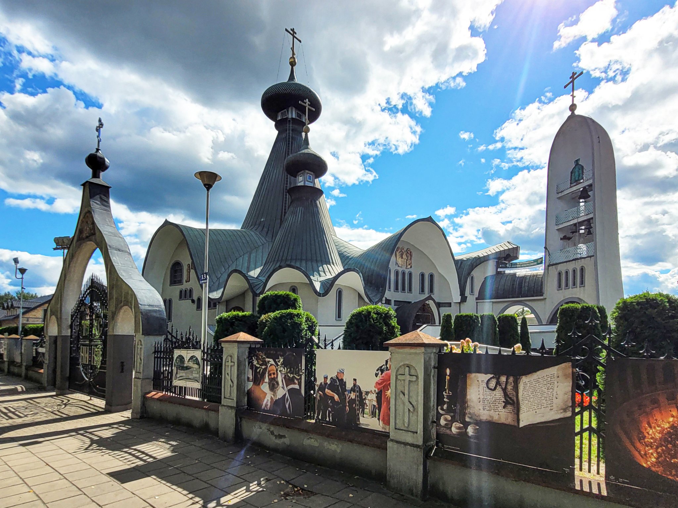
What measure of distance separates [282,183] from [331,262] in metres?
11.2

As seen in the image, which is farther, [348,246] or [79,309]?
[348,246]

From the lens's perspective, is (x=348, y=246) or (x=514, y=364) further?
(x=348, y=246)

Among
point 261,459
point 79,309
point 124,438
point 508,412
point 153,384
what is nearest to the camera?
point 508,412

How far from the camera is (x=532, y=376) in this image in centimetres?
374

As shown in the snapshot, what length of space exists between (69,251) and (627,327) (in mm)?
13025

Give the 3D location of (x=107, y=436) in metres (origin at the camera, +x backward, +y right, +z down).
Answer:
(-6.81, -3.97, 3.13)

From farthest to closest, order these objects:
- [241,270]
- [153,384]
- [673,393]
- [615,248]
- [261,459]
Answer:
[241,270]
[615,248]
[153,384]
[261,459]
[673,393]

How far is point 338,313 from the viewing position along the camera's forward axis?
22.0 meters

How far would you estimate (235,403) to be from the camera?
625 cm

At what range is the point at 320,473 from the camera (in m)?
4.94

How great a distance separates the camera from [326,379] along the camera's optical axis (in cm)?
532

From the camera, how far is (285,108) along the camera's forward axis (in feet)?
112

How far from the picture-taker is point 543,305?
86.4 feet

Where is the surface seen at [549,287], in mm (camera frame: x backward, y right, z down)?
(-24812, 13177, 2070)

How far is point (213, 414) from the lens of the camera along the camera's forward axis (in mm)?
6715

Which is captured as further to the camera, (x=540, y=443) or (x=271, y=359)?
(x=271, y=359)

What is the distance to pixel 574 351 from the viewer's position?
12.0 ft

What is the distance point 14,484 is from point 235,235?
24.3 meters

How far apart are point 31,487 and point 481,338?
1370 centimetres

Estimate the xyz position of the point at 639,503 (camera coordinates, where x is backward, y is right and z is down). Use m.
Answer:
(-3.08, 2.33, 1.94)

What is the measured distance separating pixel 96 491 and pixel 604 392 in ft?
17.7

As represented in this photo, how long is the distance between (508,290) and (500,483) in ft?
93.7
